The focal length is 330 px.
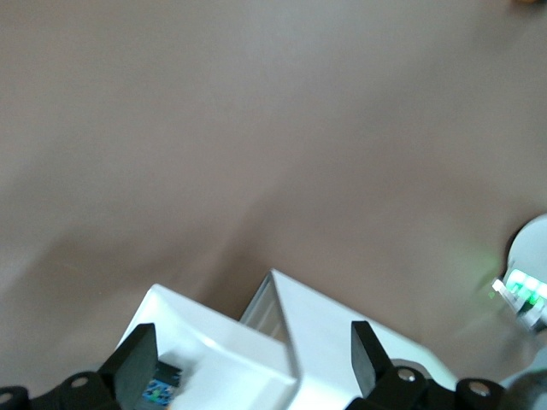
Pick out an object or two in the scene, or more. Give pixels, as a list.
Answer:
- drawer (214, 359)

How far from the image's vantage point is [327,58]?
1.666 feet

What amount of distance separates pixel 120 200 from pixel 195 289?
0.616ft

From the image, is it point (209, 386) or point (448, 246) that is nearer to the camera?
point (209, 386)

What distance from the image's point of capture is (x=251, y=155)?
523mm

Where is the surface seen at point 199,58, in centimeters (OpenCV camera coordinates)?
(-11.2, -21.9, 48.7)

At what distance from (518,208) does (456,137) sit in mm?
189

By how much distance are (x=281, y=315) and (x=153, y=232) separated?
249 millimetres

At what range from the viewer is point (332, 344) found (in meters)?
0.390

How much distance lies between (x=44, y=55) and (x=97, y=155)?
0.151 meters

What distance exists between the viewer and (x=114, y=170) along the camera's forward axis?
1.644ft

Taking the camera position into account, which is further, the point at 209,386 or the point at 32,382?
the point at 32,382

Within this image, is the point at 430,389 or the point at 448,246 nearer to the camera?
the point at 430,389

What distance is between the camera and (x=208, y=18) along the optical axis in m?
0.477

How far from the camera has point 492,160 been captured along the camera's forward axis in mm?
575

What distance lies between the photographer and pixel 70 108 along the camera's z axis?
47.8 cm

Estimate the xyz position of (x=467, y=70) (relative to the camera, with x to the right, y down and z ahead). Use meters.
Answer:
(0.314, -0.223, 0.537)

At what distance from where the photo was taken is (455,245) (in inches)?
23.64
